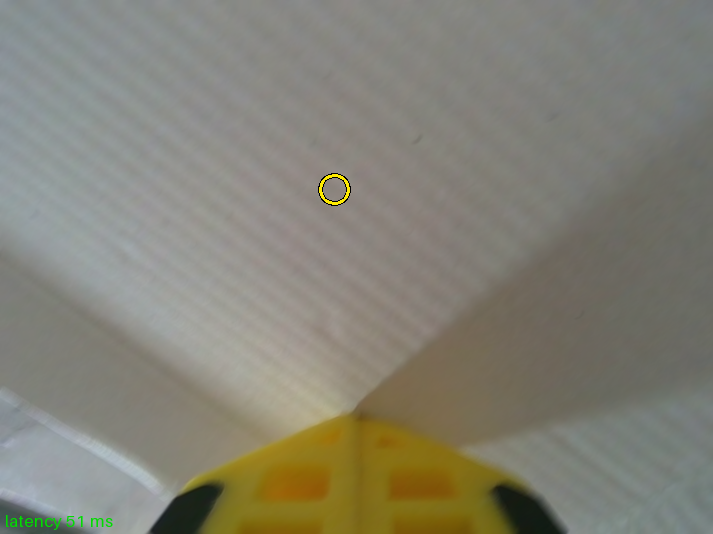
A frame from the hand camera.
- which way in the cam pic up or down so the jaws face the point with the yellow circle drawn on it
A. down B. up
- B
